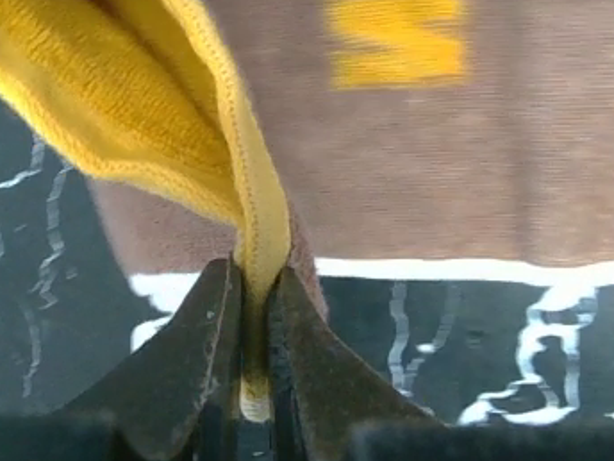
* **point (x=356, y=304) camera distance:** 25.4cm.
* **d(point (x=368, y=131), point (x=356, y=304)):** 5.8cm.
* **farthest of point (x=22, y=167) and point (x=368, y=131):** Point (x=22, y=167).
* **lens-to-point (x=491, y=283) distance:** 24.0cm.
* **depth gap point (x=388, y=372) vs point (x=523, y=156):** 3.8cm.
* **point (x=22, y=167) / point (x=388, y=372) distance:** 14.5cm.
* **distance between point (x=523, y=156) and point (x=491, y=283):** 4.1cm.
